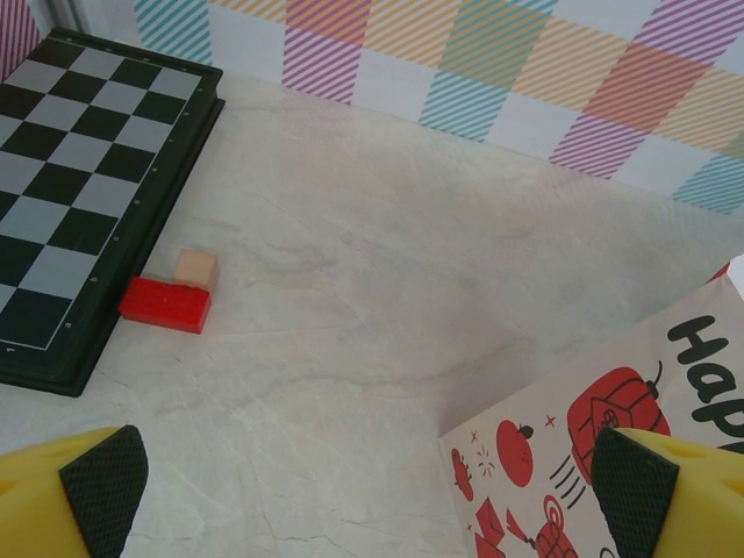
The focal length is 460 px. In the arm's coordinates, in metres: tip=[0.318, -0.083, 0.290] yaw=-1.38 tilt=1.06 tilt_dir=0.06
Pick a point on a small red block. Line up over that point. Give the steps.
Small red block: pixel (166, 305)
Going straight down, the gripper lands at: (279, 546)
Gap right in the picture ≈ -0.107 m
Gap up in the picture ≈ 0.166 m
Picture right, in the arm's axes = (cos(yaw), sin(yaw)) = (cos(-1.38), sin(-1.38)) = (0.190, -0.982)
Picture up, in the arm's axes = (-sin(yaw), cos(yaw)) = (0.982, 0.190)
Move = gap right × picture right + gap up × picture up = -0.107 × (0.190, -0.982) + 0.166 × (0.982, 0.190) = (0.143, 0.137) m
Target = tip + move = (0.318, -0.083) + (0.143, 0.137) = (0.461, 0.054) m
Distance to move = √(0.143² + 0.137²) = 0.198 m
Lined up before the move (within 0.02 m)? 0.198 ≥ 0.02, so no
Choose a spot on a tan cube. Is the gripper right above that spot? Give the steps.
Tan cube: pixel (195, 267)
Going straight down, the gripper lands at: (279, 546)
Gap right in the picture ≈ -0.090 m
Gap up in the picture ≈ 0.198 m
Picture right, in the arm's axes = (cos(yaw), sin(yaw)) = (cos(-1.38), sin(-1.38)) = (0.190, -0.982)
Picture up, in the arm's axes = (-sin(yaw), cos(yaw)) = (0.982, 0.190)
Move = gap right × picture right + gap up × picture up = -0.090 × (0.190, -0.982) + 0.198 × (0.982, 0.190) = (0.177, 0.126) m
Target = tip + move = (0.318, -0.083) + (0.177, 0.126) = (0.495, 0.043) m
Distance to move = √(0.177² + 0.126²) = 0.217 m
Lined up (within 0.02 m)? 0.217 ≥ 0.02, so no
